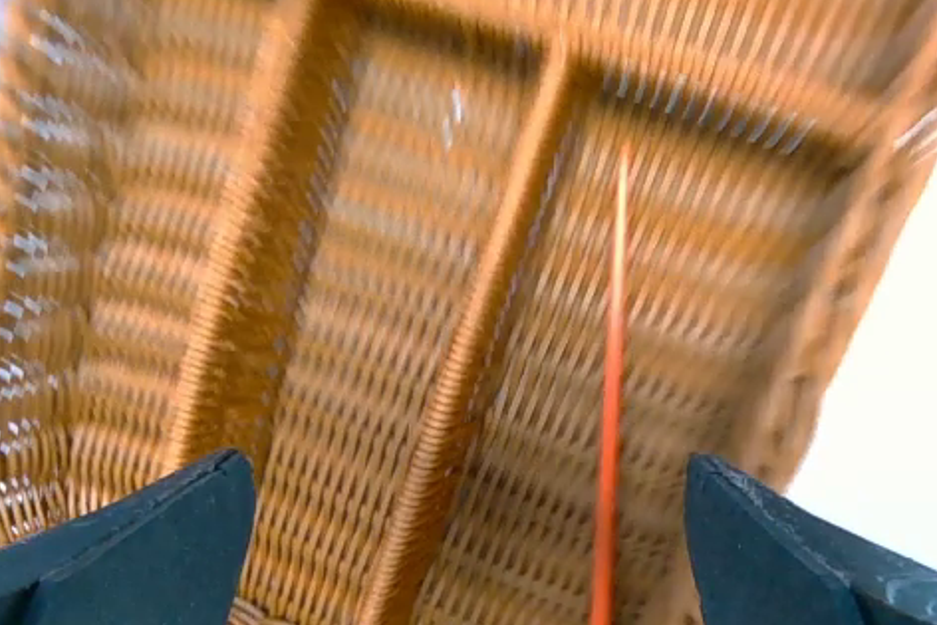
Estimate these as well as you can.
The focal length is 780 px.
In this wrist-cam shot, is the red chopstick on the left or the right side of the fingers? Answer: Right
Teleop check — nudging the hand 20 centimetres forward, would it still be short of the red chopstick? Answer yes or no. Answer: No
